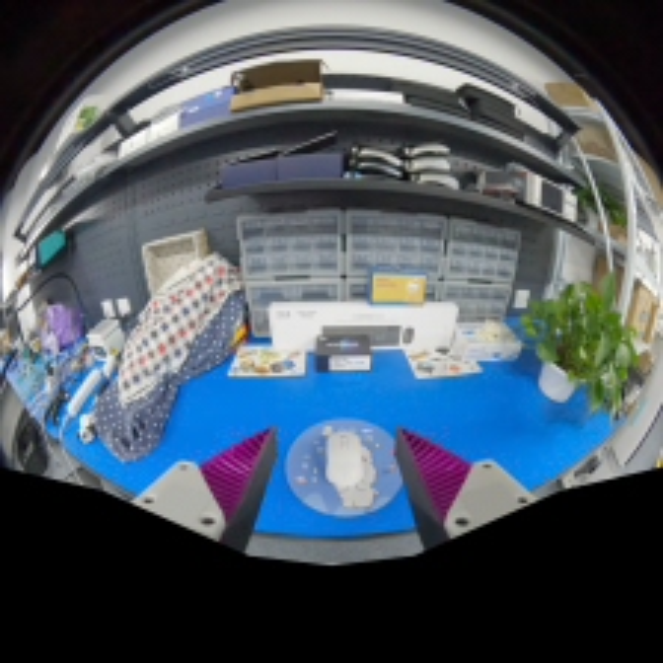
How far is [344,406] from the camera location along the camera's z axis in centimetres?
55.3

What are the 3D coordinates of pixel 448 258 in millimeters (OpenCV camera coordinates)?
(332, -205, 669)

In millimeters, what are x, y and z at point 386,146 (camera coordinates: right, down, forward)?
(168, -572, 641)

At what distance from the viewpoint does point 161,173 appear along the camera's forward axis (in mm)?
652

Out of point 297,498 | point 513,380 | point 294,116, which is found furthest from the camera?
point 513,380

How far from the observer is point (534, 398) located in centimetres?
51.5

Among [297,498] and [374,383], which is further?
[374,383]

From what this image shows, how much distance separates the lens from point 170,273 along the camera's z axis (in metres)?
0.830

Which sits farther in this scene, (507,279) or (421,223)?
(507,279)

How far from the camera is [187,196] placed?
715 mm

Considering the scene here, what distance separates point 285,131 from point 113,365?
0.936 meters

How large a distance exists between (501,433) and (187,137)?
1125mm

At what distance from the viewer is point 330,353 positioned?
0.649m

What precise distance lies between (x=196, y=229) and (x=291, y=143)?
0.440 m

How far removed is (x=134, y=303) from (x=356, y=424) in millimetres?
1068

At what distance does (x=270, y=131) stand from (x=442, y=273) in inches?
27.36

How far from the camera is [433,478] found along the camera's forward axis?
90 millimetres

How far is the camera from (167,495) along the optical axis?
0.065 metres

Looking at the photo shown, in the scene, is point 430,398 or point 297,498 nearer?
point 297,498

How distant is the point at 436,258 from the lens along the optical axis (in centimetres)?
67.1

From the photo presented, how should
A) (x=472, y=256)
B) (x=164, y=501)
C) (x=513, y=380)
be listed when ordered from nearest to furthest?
(x=164, y=501), (x=513, y=380), (x=472, y=256)

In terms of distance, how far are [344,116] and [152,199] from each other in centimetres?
74.3

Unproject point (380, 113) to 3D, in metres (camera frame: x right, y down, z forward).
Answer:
(0.125, -0.564, 0.482)
